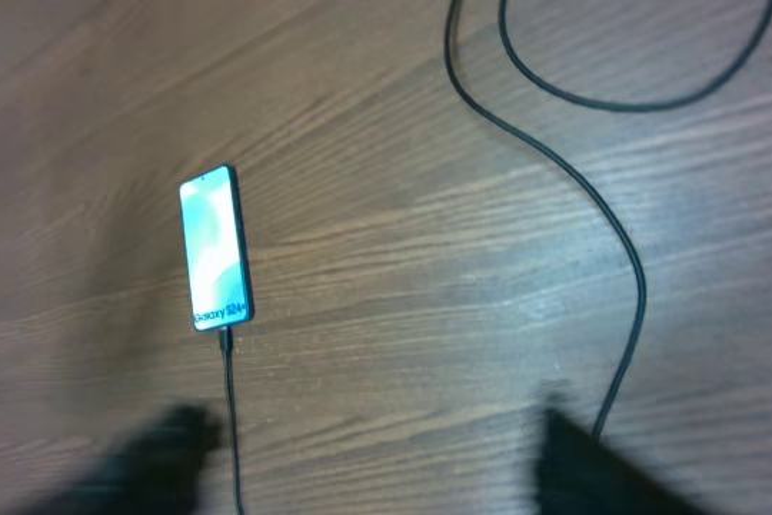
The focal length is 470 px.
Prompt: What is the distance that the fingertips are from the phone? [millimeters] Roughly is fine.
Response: 414 mm

